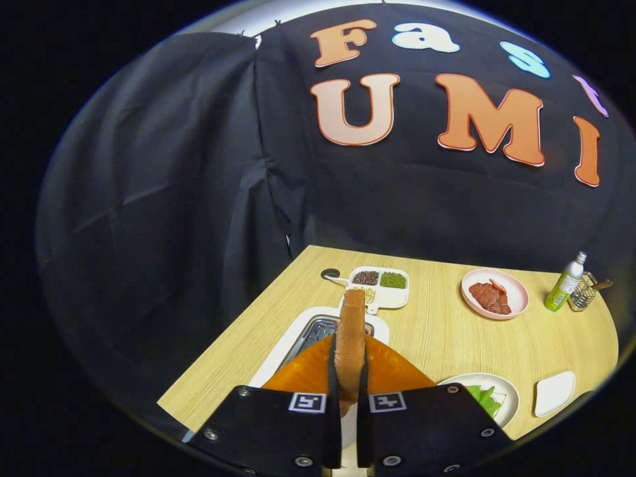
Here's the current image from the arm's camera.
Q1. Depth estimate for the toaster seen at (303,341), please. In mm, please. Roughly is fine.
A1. 226

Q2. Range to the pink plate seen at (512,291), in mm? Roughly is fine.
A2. 401

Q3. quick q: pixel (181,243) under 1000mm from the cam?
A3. Yes

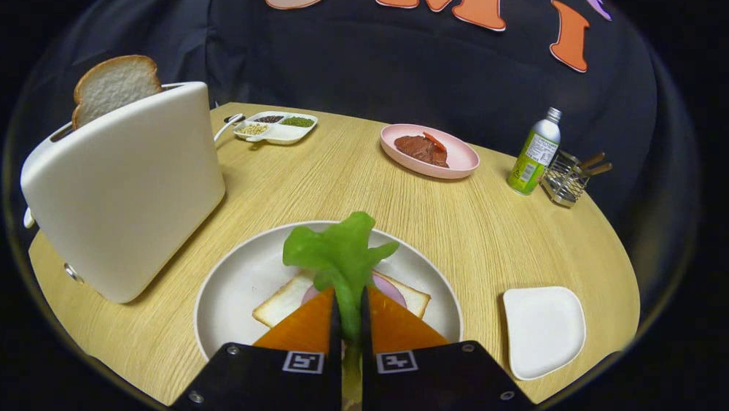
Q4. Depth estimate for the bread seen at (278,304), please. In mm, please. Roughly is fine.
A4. 149

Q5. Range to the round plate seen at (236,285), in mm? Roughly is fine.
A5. 161

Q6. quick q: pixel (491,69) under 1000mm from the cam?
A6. Yes

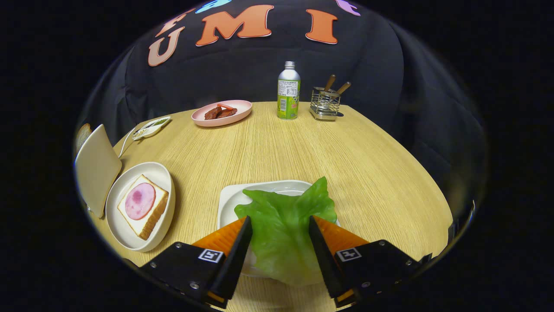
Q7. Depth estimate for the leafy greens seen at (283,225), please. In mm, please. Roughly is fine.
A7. 132

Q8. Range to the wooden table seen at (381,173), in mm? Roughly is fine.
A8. 222

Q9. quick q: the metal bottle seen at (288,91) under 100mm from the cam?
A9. No

